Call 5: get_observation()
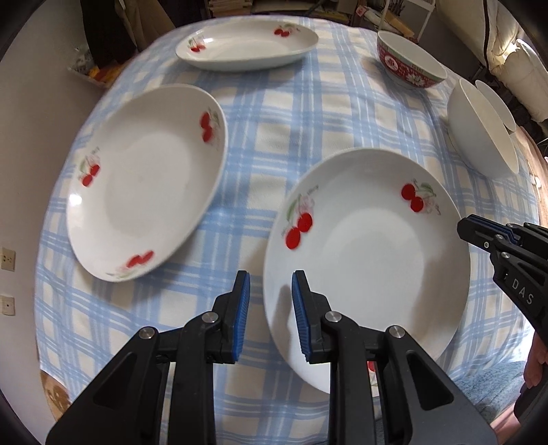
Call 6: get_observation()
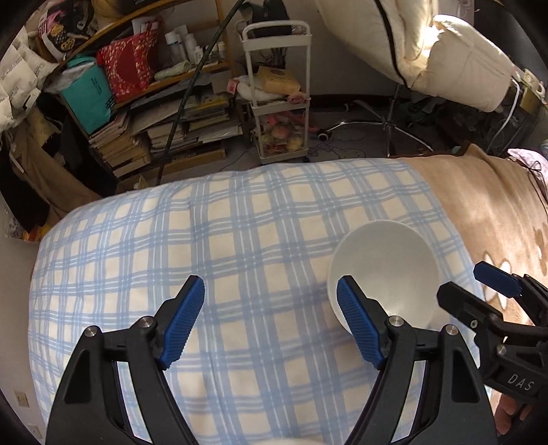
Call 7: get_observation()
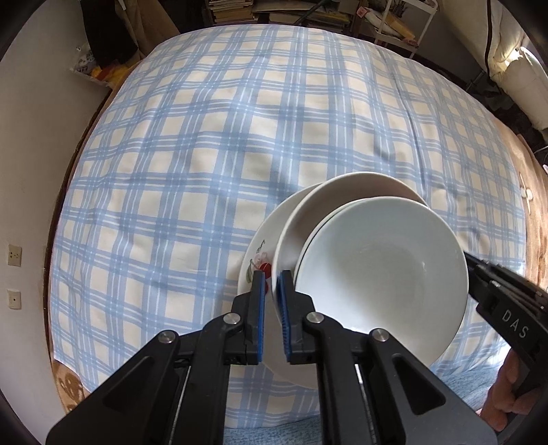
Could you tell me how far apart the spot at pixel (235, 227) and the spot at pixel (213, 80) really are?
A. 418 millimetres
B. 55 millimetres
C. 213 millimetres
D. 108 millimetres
C. 213 millimetres
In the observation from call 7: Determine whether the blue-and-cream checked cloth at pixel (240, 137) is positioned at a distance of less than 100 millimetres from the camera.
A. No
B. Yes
A. No
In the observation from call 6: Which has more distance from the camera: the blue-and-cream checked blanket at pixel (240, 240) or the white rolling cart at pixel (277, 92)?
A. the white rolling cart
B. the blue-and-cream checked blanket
A. the white rolling cart
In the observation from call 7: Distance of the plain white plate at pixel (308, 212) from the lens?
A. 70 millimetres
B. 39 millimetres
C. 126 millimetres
C. 126 millimetres
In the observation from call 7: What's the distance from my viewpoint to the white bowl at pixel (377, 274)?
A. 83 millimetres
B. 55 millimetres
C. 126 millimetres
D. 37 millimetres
C. 126 millimetres
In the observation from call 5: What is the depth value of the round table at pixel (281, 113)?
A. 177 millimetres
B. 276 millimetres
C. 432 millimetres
A. 177 millimetres
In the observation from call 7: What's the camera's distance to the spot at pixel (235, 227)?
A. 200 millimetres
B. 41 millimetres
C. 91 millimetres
A. 200 millimetres
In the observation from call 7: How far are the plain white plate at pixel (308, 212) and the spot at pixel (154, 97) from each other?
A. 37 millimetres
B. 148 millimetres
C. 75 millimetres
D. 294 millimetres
D. 294 millimetres
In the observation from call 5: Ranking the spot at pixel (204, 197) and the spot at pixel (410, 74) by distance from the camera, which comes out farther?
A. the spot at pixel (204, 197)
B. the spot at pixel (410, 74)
B. the spot at pixel (410, 74)
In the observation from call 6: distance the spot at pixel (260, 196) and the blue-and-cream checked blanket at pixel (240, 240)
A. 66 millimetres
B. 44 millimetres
A. 66 millimetres
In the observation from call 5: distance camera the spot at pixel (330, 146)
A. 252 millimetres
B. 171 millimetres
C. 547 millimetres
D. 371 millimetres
B. 171 millimetres
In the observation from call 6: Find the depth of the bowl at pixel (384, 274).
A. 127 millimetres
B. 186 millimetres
B. 186 millimetres
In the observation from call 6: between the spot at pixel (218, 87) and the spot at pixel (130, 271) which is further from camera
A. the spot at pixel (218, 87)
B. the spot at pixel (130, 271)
A. the spot at pixel (218, 87)
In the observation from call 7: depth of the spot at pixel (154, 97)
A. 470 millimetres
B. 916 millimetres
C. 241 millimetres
C. 241 millimetres
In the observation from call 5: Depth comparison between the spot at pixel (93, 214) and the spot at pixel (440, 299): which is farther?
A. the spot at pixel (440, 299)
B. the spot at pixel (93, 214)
B. the spot at pixel (93, 214)
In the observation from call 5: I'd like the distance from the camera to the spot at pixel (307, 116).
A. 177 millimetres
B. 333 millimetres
A. 177 millimetres
